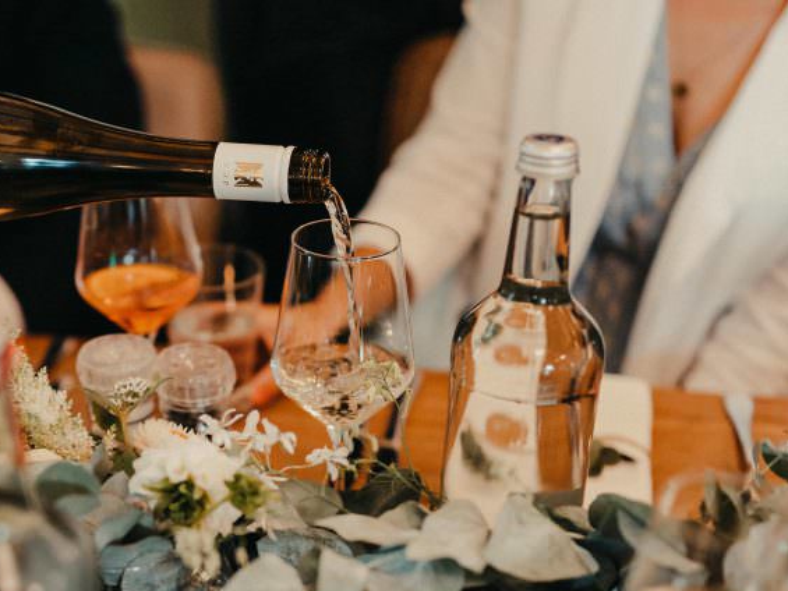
### is the clear glass bottle at (526, 357) over 0.05 m wide
Answer yes or no.
Yes.

### how wide would u say the glass of orange wine at (138, 261) is
Report lengths in metres.
Roughly 0.082 m.

### Check the length of the wine glass bowl at (345, 325). Report lengths in metres.
Roughly 0.112 m.

### Length of the straight line joining the clear glass bottle at (526, 357) and the glass of orange wine at (138, 261) (metres)?
Roughly 0.370 m.

